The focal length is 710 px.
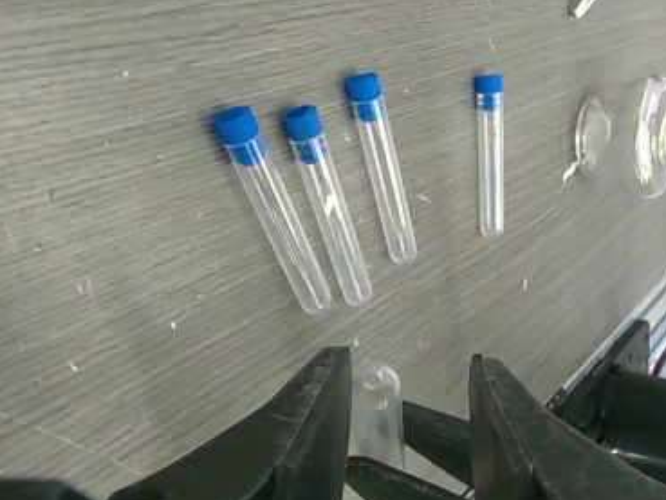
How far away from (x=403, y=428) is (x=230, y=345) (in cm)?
8.5

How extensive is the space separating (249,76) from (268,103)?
0.012 metres

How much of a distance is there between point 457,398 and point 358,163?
0.501 feet

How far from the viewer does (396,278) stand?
32.3 cm

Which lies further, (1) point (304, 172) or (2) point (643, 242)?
(2) point (643, 242)

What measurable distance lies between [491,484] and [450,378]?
27.3 centimetres

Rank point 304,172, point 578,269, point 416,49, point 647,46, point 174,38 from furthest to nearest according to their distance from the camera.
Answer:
point 647,46 → point 578,269 → point 416,49 → point 304,172 → point 174,38

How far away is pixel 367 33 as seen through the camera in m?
0.290

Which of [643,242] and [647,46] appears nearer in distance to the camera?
[647,46]

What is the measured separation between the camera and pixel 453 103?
0.343 metres

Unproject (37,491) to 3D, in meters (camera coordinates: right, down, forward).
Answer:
(-0.014, 0.012, 0.036)

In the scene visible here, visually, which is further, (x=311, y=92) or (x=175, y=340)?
(x=311, y=92)

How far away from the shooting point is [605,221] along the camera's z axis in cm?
51.0

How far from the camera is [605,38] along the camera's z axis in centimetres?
47.4

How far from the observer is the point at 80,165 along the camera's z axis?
207mm

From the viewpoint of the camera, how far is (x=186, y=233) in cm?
23.6

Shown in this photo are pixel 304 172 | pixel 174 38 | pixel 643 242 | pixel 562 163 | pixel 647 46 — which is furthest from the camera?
pixel 643 242

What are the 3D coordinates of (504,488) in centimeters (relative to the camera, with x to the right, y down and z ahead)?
(2.2, 3.0, 8.7)

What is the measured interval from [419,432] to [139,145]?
4.64 inches

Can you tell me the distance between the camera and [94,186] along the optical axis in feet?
0.692

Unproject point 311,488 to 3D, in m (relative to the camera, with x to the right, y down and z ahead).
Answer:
(-0.003, 0.032, 0.094)

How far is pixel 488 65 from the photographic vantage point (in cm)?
36.3

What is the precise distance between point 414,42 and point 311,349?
0.142m
